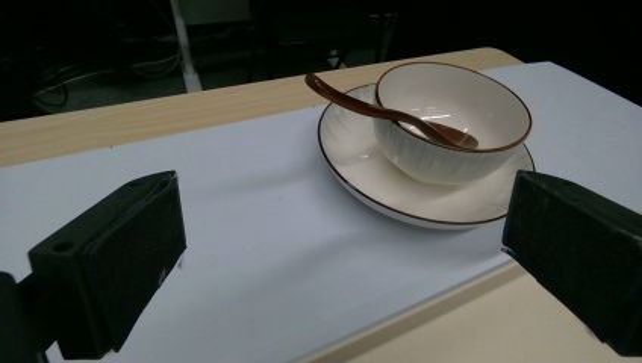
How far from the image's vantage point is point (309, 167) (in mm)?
288

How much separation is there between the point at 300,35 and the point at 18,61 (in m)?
1.39

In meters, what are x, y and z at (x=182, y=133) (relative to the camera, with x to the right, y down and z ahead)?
(-0.129, -0.045, 0.305)

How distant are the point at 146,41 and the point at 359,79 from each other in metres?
1.76

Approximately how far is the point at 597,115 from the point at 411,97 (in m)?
0.28

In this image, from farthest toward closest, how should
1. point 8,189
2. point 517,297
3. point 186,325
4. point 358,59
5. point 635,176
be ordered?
point 358,59
point 635,176
point 8,189
point 517,297
point 186,325

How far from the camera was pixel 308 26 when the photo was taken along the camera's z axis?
1.09 metres

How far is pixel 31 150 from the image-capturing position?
0.30 meters

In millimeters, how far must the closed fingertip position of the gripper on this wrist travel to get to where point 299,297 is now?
119

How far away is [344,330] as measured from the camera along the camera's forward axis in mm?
194

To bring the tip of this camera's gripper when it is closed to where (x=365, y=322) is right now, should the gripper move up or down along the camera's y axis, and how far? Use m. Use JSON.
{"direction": "down", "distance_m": 0.083}

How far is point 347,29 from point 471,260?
3.416 ft

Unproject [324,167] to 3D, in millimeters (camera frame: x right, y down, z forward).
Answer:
(3, -13, 290)

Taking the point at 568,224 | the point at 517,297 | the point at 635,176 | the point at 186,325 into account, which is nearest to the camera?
the point at 568,224

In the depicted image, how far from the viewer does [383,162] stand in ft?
0.95

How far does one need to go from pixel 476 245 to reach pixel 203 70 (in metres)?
1.71

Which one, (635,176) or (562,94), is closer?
(635,176)

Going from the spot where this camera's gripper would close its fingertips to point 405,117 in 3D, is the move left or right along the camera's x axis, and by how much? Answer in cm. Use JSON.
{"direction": "right", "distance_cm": 4.7}

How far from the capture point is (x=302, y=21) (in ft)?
3.66

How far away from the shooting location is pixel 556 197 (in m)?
0.07

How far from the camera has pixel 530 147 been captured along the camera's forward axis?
1.108ft

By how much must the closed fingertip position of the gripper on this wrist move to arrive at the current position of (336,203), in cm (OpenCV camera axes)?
(0.3, 1.5, 15.1)

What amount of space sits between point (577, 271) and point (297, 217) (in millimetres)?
193

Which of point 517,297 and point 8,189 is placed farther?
point 8,189

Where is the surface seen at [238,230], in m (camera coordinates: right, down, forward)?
(-0.059, 0.035, 0.235)

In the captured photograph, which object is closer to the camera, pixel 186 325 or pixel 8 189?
pixel 186 325

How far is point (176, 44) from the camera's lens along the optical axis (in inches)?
71.56
